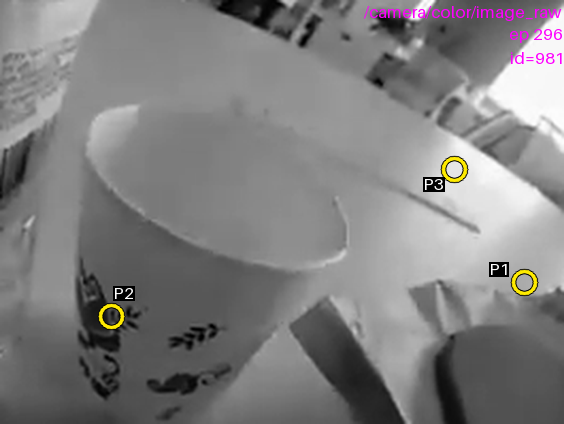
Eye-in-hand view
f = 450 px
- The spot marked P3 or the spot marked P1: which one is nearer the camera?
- From the camera's viewpoint, the closer of the spot marked P3 and the spot marked P1 is the spot marked P1.
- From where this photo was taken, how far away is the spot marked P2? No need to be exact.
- The picture puts the spot marked P2 at a depth of 10 centimeters.
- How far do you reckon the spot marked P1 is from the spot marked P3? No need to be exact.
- Straight-line distance, the spot marked P1 to the spot marked P3: 30 centimeters.
